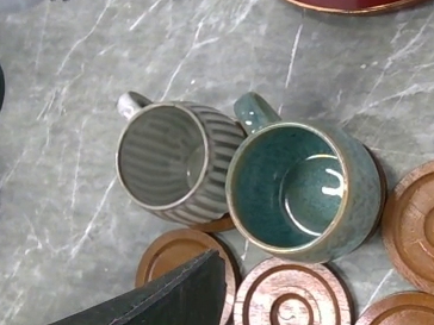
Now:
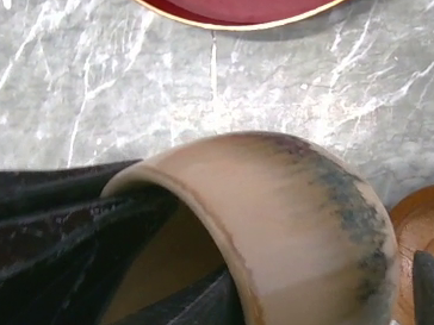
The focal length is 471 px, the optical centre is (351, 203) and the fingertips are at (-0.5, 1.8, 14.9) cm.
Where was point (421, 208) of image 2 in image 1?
out of view
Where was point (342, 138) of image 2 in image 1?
[384, 111]
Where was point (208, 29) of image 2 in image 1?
[300, 7]
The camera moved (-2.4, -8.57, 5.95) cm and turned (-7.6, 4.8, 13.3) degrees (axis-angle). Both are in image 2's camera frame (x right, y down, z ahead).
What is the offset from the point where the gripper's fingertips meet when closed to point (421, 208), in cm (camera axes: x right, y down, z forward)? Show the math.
Match in image 1: out of view, so can't triangulate
Estimated depth ≈ 31.4 cm
Right of the camera = (x − centre x) × depth / focal length = (421 − 351) × 31.4 / 471 = 4.7 cm
Down from the camera = (y − centre y) × depth / focal length = (208 − 203) × 31.4 / 471 = 0.3 cm
Offset = (right, down, depth) − fingertips = (4.7, 0.3, 31.4) − (-0.5, 1.8, 14.9) = (5.2, -1.5, 16.5) cm
Would the fingertips close on that exact spot? no
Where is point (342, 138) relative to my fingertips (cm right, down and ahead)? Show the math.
Match in image 1: (384, 111)
Lens distortion: small
With the camera's turn undone = (384, 111) rotated by (7.6, -4.8, -13.3) degrees = (315, 44)
Disparity in y = 44 − 138 = -94 px
Pixels from centre = 44 − 203 = -159 px
Depth = (focal length × move down − pixels from centre × move ahead) / disparity = (471 × (-8.57) − (-159) × 5.95) / (-94) = (-4036.47 − (-946.05)) / (-94) = -3090.42 / (-94) = 32.9 cm
Right of the camera = (x − centre x) × depth / focal length = (342 − 351) × 32.9 / 471 = -0.6 cm
Down from the camera = (y − centre y) × depth / focal length = (138 − 203) × 32.9 / 471 = -4.5 cm
Offset = (right, down, depth) − fingertips = (-0.6, -4.5, 32.9) − (-0.5, 1.8, 14.9) = (-0.1, -6.3, 18.0) cm
Would the fingertips close on that exact spot? no
